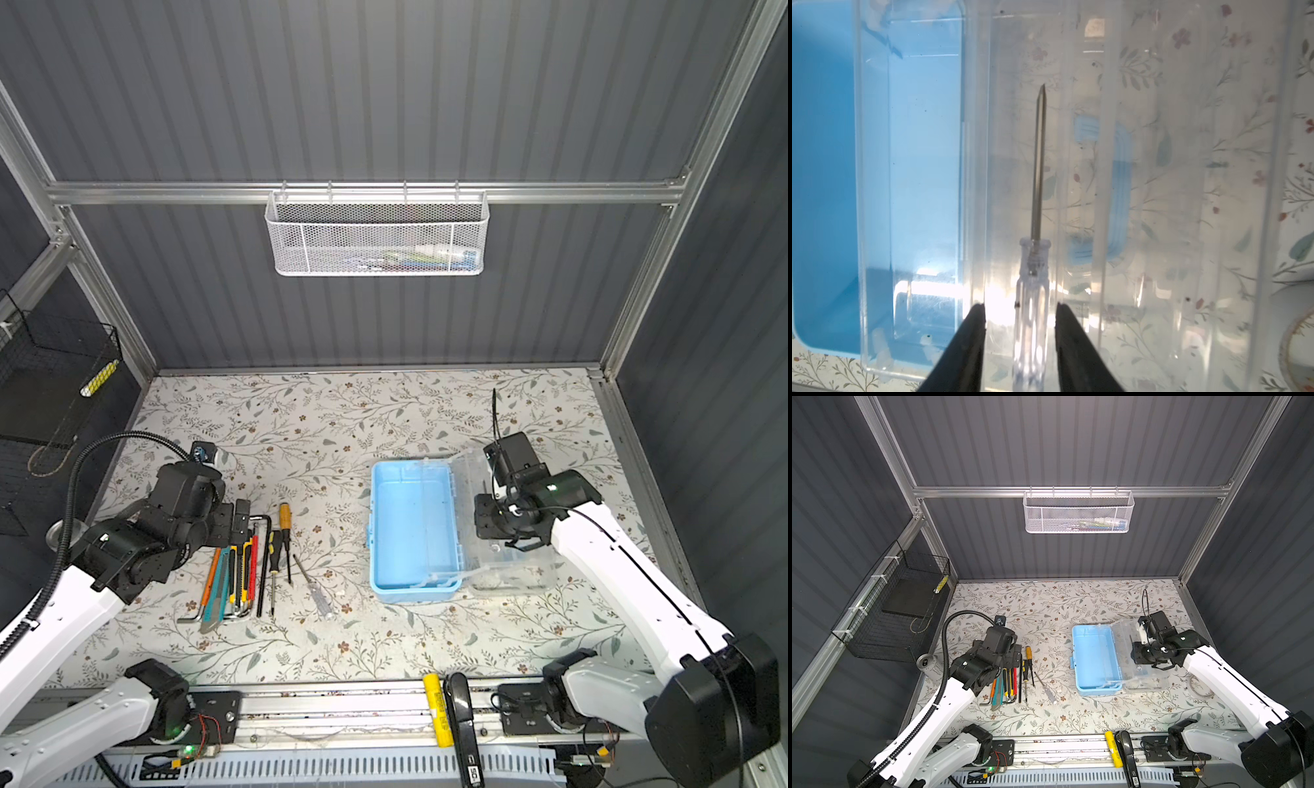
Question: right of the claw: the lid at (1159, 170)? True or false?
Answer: true

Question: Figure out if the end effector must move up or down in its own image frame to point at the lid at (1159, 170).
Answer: Head up to aim at the lid at (1159, 170).

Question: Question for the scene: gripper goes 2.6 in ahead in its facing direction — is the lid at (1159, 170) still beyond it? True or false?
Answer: true

